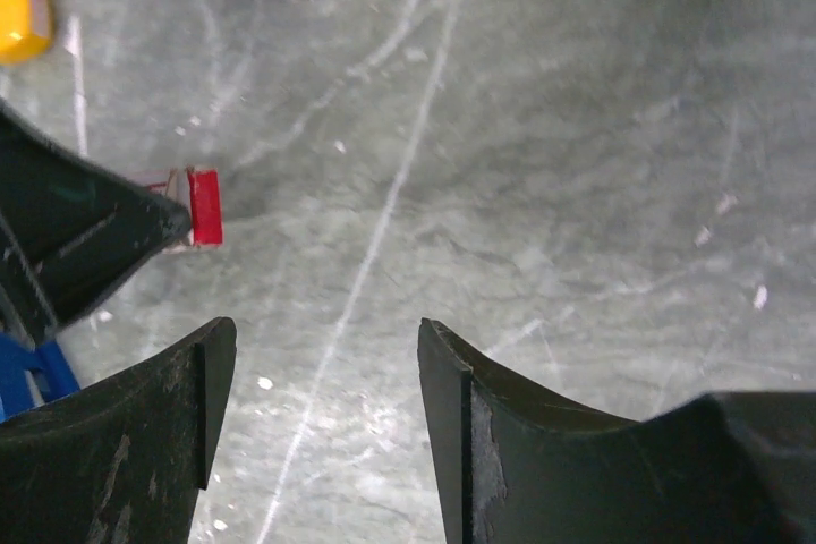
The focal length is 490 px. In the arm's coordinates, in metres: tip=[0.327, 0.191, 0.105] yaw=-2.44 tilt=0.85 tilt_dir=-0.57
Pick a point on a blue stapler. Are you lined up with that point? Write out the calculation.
Blue stapler: at (14, 380)
Where the gripper would land, going straight down: (397, 295)
Gap right in the image ≈ -0.218 m
Gap up in the image ≈ -0.053 m
Image right, in the arm's axes = (cos(yaw), sin(yaw)) = (cos(-2.44), sin(-2.44)) = (-0.764, -0.645)
Image up, in the arm's axes = (-sin(yaw), cos(yaw)) = (0.645, -0.764)
Move = gap right × image right + gap up × image up = -0.218 × (-0.764, -0.645) + (-0.053) × (0.645, -0.764) = (0.132, 0.181) m
Goal = tip + move = (0.327, 0.191) + (0.132, 0.181) = (0.459, 0.372) m
Distance to move = √(0.132² + 0.181²) = 0.224 m
Lined up (within 0.02 m)? 0.224 ≥ 0.02, so no
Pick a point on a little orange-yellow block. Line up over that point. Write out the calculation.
Little orange-yellow block: at (8, 25)
Where the gripper would land, going straight down: (397, 295)
Gap right in the image ≈ -0.217 m
Gap up in the image ≈ 0.148 m
Image right, in the arm's axes = (cos(yaw), sin(yaw)) = (cos(-2.44), sin(-2.44)) = (-0.764, -0.645)
Image up, in the arm's axes = (-sin(yaw), cos(yaw)) = (0.645, -0.764)
Move = gap right × image right + gap up × image up = -0.217 × (-0.764, -0.645) + 0.148 × (0.645, -0.764) = (0.261, 0.027) m
Goal = tip + move = (0.327, 0.191) + (0.261, 0.027) = (0.588, 0.218) m
Distance to move = √(0.261² + 0.027²) = 0.262 m
Already lined up (within 0.02 m)? 0.262 ≥ 0.02, so no
